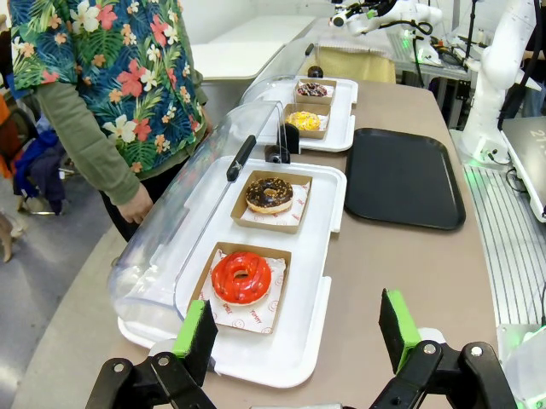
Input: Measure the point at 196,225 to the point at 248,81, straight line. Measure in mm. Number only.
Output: 1018
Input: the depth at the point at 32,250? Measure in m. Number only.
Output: 1.723
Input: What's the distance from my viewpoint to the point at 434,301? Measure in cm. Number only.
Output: 44.0
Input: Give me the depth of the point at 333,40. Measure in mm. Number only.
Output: 1648
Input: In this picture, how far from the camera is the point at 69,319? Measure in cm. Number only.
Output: 134.0
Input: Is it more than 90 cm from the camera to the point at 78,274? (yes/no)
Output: Yes.
